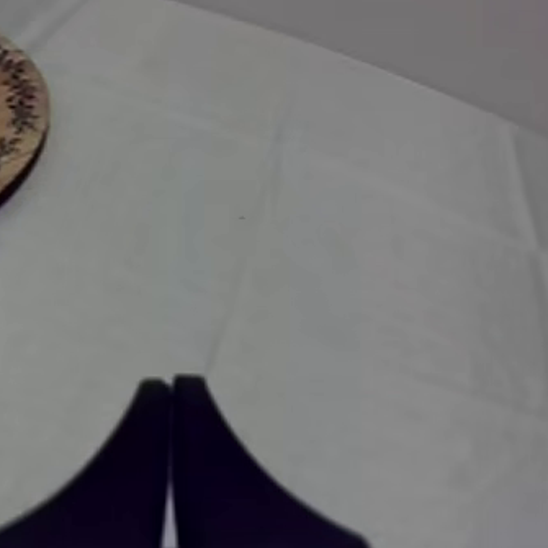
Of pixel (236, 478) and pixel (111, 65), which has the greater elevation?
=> Pixel (236, 478)
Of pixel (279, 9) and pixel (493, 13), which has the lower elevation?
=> Pixel (279, 9)
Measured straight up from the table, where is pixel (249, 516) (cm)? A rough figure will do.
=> 19 centimetres
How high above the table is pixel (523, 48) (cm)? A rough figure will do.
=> 8 centimetres
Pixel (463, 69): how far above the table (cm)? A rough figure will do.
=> 3 centimetres
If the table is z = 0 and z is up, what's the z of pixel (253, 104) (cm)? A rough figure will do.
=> 0 centimetres
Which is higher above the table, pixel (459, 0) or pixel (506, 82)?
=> Pixel (459, 0)
